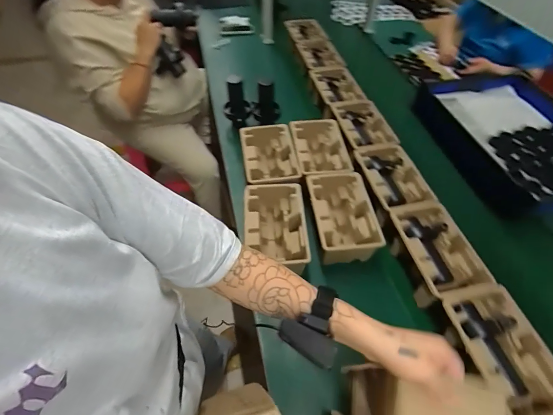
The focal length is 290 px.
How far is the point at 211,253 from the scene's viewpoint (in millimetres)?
360

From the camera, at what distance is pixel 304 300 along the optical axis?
1.193ft

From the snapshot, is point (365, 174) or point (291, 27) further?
point (291, 27)

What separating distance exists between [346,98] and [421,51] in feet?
2.305

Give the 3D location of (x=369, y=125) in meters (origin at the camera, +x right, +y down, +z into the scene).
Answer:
(0.298, -0.261, 0.937)

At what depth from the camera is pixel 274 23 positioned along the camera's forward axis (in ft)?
4.350

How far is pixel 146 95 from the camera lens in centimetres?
102.1

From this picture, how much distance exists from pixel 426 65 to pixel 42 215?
149.8cm

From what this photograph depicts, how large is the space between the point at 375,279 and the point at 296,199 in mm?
316

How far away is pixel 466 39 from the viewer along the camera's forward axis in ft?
4.375

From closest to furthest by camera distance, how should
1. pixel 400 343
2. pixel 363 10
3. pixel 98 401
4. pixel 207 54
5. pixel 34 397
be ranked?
pixel 34 397 < pixel 98 401 < pixel 400 343 < pixel 207 54 < pixel 363 10

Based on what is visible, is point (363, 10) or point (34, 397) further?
point (363, 10)

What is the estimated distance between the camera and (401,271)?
76.3 cm

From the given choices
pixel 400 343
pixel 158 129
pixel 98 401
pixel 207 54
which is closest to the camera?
pixel 98 401

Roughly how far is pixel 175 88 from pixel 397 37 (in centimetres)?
113.2

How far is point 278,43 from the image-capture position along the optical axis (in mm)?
1301

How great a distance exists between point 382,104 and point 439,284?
973 millimetres

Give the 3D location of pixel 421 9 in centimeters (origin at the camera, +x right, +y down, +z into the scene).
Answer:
(92.5, -126.0, 186.2)

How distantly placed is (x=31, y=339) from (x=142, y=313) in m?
0.091

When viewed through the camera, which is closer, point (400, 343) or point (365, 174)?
point (400, 343)

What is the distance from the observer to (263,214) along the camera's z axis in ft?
2.629

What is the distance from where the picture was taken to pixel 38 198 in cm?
19.3

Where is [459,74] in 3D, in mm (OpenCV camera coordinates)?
(784, -570, 1258)
